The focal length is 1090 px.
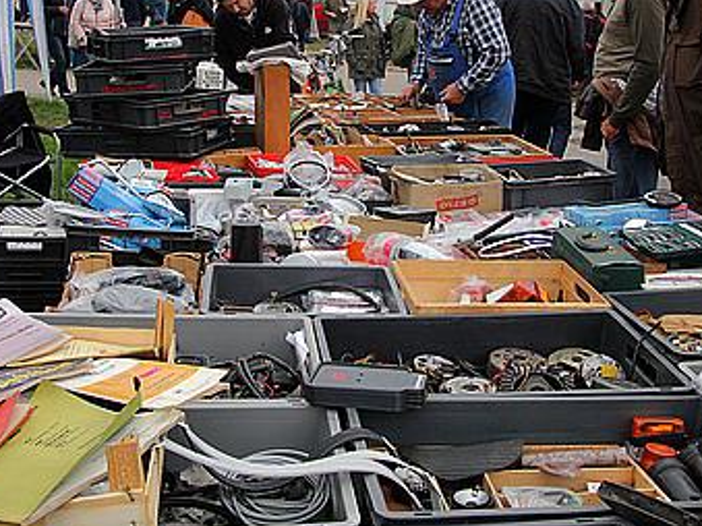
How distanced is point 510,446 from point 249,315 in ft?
2.85

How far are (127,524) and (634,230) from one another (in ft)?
7.93

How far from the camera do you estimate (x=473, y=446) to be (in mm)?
2474

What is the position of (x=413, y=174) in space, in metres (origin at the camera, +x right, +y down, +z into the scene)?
(0.28, -0.39, 4.82)

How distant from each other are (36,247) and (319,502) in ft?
6.80

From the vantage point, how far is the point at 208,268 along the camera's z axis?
3.43 m

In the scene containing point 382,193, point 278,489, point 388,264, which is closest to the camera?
point 278,489

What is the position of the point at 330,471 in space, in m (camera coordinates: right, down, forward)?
(-0.04, 0.39, 2.09)

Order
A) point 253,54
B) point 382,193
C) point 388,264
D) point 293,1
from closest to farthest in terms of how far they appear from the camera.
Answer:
1. point 388,264
2. point 382,193
3. point 253,54
4. point 293,1

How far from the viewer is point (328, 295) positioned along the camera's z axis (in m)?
3.36

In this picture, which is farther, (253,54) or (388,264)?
(253,54)

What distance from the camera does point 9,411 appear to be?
1932mm

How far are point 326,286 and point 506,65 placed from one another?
3.57m

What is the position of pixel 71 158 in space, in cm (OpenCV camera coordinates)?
(-152, -57, 590)

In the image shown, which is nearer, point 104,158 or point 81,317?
point 81,317

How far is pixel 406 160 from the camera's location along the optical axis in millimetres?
5113

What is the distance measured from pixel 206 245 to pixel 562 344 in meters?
1.39

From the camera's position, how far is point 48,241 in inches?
150

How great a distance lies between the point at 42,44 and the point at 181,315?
40.2 feet

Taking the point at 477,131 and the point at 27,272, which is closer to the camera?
the point at 27,272

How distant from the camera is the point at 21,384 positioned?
6.68ft

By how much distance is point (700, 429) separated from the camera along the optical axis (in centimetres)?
250

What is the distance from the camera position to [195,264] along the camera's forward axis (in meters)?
3.60
